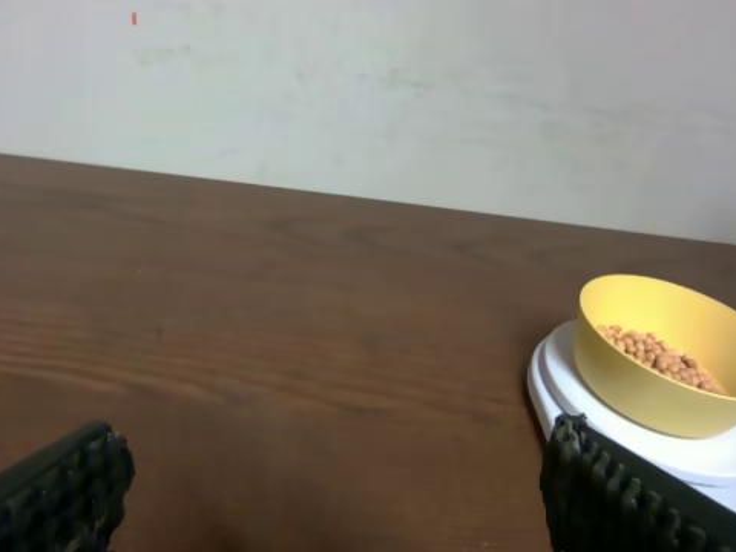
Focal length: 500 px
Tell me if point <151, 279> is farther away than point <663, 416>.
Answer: yes
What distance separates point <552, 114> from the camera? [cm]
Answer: 58.1
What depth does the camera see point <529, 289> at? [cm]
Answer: 49.2
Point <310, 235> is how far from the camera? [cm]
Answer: 51.0
